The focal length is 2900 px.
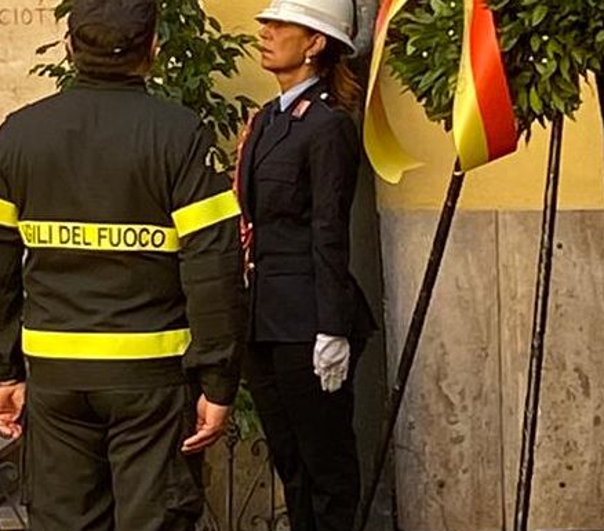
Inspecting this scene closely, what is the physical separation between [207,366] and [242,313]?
170 millimetres

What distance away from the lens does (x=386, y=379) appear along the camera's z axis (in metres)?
11.4

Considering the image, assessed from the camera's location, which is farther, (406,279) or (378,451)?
(406,279)

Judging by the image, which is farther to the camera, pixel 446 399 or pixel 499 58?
pixel 446 399

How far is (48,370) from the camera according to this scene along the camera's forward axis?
7.03 metres

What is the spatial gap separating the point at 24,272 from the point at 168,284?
1.29 feet

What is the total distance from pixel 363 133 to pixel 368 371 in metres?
2.33

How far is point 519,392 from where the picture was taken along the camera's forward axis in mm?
11430

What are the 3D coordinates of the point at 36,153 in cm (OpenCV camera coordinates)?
(-64, -27, 699)

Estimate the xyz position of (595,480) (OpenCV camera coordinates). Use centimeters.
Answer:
(115, 85, 1143)

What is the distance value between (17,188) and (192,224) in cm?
46

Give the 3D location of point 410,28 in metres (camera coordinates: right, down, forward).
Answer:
(0.32, -0.71, 8.68)

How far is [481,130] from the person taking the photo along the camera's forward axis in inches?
330

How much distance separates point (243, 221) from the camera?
9.26 m

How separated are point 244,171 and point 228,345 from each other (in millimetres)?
2433

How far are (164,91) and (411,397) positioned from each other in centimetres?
161

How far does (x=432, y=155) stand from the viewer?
11641 mm

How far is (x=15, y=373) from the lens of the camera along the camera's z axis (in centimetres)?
721

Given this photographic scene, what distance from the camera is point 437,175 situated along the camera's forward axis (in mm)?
11610

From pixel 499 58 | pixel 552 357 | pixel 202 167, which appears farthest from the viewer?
pixel 552 357

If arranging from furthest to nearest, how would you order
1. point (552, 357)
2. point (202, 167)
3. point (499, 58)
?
point (552, 357), point (499, 58), point (202, 167)

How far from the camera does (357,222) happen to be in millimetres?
11328
